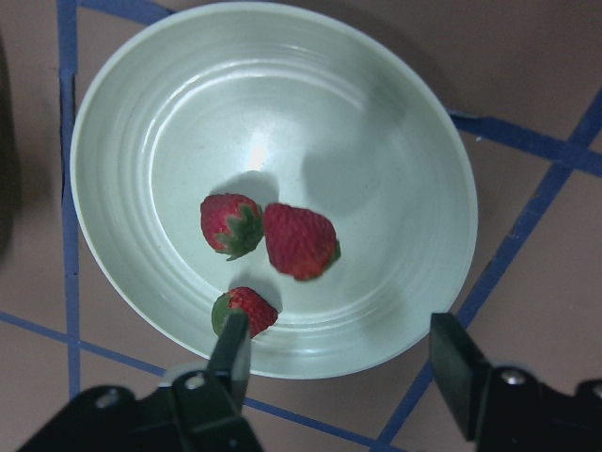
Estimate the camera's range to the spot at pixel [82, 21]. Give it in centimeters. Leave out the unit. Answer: 20.2
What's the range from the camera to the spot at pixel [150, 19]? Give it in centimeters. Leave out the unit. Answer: 19.6
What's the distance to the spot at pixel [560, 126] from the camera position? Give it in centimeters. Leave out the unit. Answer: 18.8
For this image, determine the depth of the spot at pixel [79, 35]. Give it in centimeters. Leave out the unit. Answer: 20.5
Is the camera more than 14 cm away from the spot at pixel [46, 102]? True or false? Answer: true
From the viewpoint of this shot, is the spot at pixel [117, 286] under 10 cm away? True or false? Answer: false
